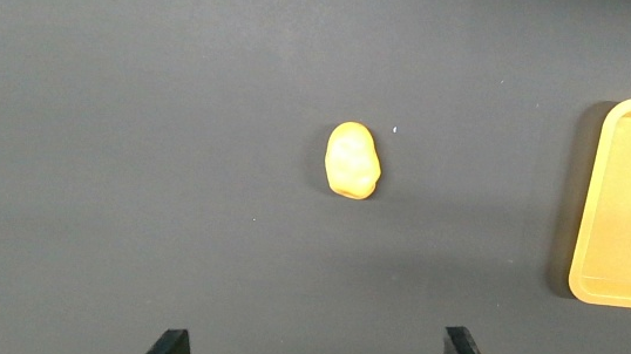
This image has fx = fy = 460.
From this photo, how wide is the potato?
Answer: Something like 66 millimeters.
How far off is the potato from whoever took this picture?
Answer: The camera is 537 millimeters from the potato.
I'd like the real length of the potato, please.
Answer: About 97 millimeters.
